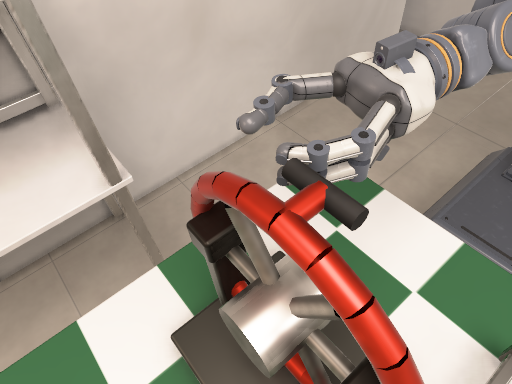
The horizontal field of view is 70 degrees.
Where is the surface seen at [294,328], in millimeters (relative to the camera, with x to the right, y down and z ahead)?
(29, 102, 275)

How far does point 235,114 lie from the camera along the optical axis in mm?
1701

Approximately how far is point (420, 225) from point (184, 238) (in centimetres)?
106.7

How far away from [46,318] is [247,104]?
3.864 feet

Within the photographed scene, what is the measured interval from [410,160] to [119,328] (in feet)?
4.908

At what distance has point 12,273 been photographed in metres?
1.404

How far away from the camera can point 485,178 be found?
1218 millimetres

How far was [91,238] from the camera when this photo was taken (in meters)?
1.491

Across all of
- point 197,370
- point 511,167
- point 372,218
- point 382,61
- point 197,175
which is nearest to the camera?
point 382,61

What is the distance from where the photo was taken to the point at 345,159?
27.7 cm

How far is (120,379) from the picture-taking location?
0.432m

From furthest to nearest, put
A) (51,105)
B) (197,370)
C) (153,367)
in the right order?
(51,105), (153,367), (197,370)

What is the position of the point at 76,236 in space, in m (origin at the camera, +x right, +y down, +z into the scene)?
(-0.734, 0.182, 1.502)

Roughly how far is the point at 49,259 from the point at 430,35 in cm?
152.8

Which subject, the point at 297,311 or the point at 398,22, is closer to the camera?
the point at 297,311

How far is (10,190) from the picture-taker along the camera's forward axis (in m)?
0.898

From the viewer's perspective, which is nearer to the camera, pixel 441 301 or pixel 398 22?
pixel 441 301

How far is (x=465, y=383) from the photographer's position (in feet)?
1.327

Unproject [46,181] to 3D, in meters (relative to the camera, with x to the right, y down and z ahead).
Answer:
(-0.519, -0.026, 0.910)

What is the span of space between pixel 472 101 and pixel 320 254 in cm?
204.5

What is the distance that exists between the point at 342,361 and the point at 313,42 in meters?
1.731

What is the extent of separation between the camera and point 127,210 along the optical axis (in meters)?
0.960

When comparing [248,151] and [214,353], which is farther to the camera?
[248,151]
